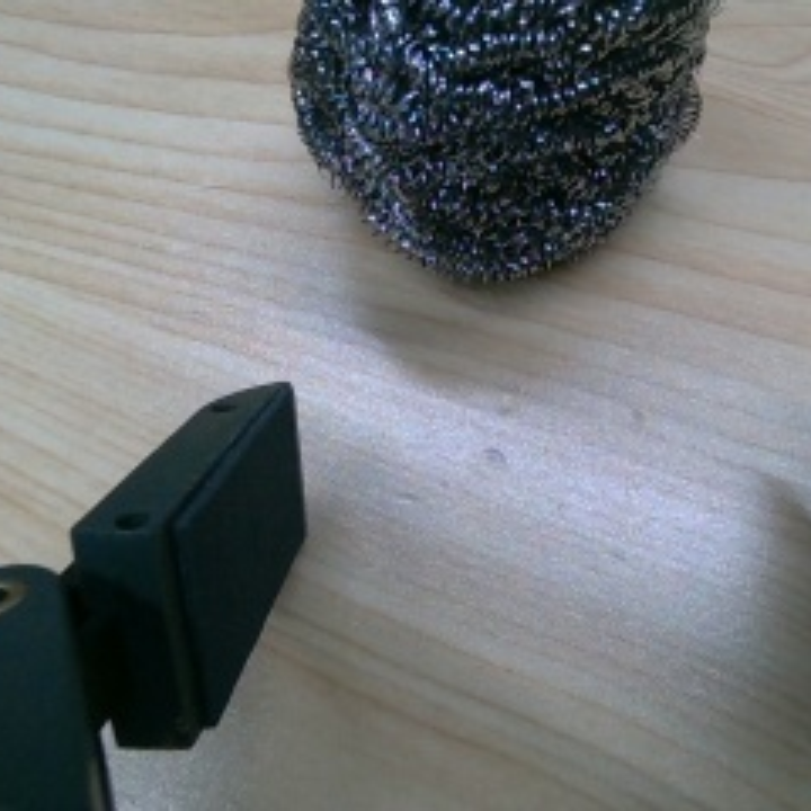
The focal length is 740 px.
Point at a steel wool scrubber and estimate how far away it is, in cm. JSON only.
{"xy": [495, 109], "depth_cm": 9.2}
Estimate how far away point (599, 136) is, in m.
0.10
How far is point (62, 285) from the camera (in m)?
0.12
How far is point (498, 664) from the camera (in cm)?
9.6
